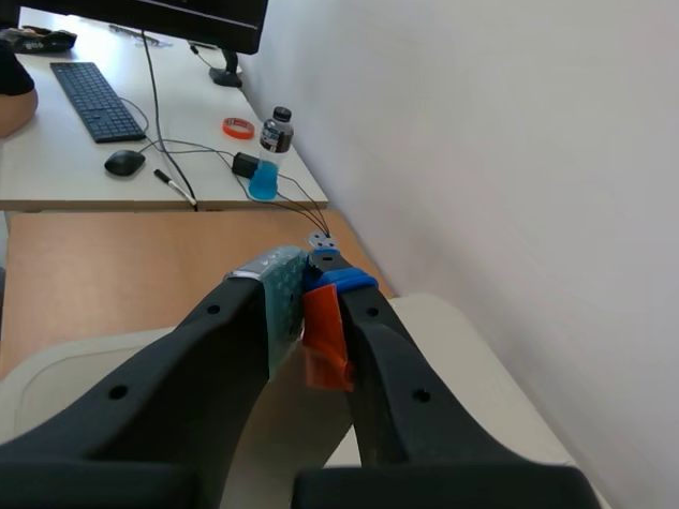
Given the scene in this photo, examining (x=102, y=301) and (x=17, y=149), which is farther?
(x=17, y=149)

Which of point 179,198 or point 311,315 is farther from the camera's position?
point 179,198

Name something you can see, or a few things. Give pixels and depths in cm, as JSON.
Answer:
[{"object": "orange handle", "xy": [324, 340], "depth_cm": 10.6}, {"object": "black mouse", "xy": [123, 163], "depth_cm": 90.7}, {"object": "black keyboard", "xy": [97, 100], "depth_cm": 106.9}]

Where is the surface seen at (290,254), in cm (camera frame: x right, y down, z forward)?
(-1.4, 0.0, 12.1)

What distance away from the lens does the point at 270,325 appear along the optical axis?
0.353 ft

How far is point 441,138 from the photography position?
787 millimetres

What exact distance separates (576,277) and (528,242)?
90 millimetres

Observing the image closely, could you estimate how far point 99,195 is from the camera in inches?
33.21

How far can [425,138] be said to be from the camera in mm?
823

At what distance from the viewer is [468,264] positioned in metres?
0.759

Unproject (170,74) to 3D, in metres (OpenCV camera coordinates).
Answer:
(-0.544, -0.579, 1.343)

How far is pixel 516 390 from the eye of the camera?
0.528 metres

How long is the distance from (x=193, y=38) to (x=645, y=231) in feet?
3.728

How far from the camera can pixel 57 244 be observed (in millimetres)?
744

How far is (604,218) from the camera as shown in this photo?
1.816 feet

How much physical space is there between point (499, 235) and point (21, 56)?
4.320ft

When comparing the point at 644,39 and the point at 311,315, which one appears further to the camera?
the point at 644,39

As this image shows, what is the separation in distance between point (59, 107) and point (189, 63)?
547mm
